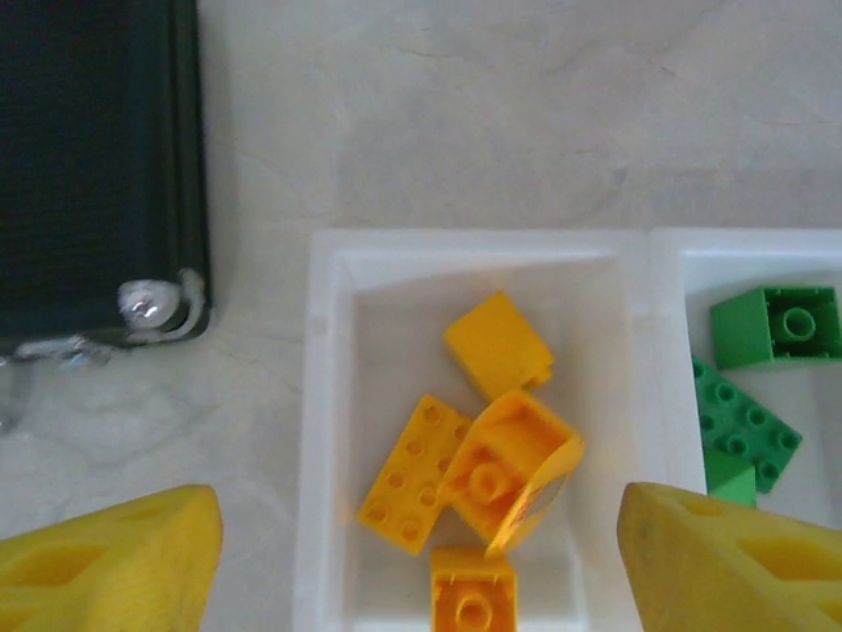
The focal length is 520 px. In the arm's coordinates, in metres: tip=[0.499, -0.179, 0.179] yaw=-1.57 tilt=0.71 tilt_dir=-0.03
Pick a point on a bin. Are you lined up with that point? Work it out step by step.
Bin: at (322, 395)
Where the gripper would land if lowered straight down: (407, 476)
Offset right in the picture ≈ -0.029 m
Offset up in the picture ≈ 0.029 m
Picture right, in the arm's axes = (cos(yaw), sin(yaw)) = (cos(-1.57), sin(-1.57)) = (0.001, -1.000)
Picture up, in the arm's axes = (-sin(yaw), cos(yaw)) = (1.000, 0.001)
Move = offset right × picture right + offset up × picture up = -0.029 × (0.001, -1.000) + 0.029 × (1.000, 0.001) = (0.029, 0.029) m
Target = tip + move = (0.499, -0.179) + (0.029, 0.029) = (0.528, -0.150) m
Distance to move = √(0.029² + 0.029²) = 0.041 m
Lined up (within 0.02 m)? 0.041 ≥ 0.02, so no
